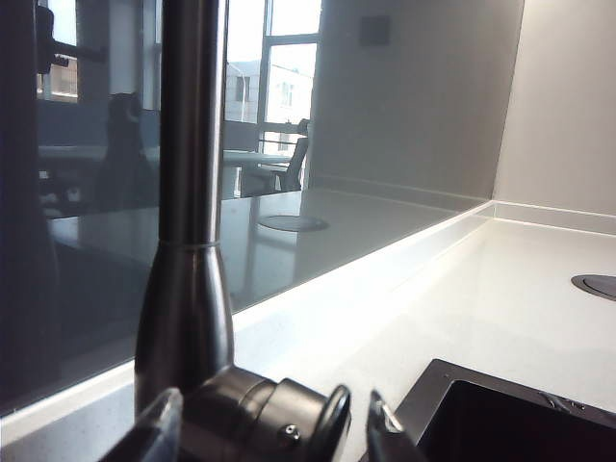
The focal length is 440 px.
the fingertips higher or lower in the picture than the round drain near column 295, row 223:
Lower.
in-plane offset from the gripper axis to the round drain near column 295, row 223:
1.3 cm left, then 11.4 cm down.
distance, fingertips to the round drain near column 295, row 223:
32.1 cm.
